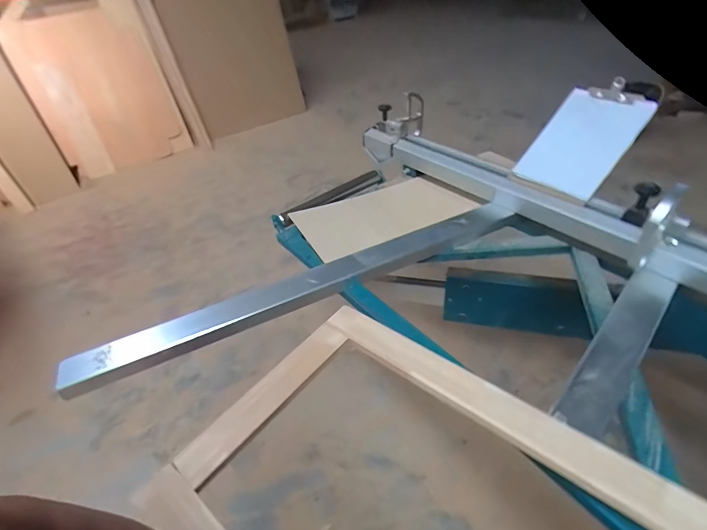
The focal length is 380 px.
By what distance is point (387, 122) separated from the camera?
1.38m

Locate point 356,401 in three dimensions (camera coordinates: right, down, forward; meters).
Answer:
(0.013, 0.561, 1.569)

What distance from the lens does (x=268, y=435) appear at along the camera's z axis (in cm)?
147.4

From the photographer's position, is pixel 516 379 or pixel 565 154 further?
pixel 516 379

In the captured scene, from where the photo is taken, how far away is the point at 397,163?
1.39 metres

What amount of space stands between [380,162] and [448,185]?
0.846 ft

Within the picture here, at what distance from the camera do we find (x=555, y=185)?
104.4 cm

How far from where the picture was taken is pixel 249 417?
0.65 meters

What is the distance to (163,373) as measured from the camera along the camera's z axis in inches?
64.27

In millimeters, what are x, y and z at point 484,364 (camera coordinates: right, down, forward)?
(562, 428, 1640)

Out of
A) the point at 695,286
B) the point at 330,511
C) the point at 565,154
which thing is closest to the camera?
the point at 695,286

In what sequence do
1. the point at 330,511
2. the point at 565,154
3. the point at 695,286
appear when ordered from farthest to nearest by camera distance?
1. the point at 330,511
2. the point at 565,154
3. the point at 695,286

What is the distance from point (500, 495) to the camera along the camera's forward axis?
130.5 centimetres

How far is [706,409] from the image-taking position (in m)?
1.42

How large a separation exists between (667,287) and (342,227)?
87.1cm

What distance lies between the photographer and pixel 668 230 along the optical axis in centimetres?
81.6

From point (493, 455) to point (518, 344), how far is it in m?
0.46

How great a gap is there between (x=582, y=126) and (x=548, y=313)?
25.66 inches

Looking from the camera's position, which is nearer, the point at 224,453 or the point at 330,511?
the point at 224,453

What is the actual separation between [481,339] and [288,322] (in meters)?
0.85

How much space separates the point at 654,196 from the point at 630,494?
2.072 ft

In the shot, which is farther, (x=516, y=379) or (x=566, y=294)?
(x=516, y=379)

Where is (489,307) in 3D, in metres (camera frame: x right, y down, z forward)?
(0.501, 0.158, 1.405)
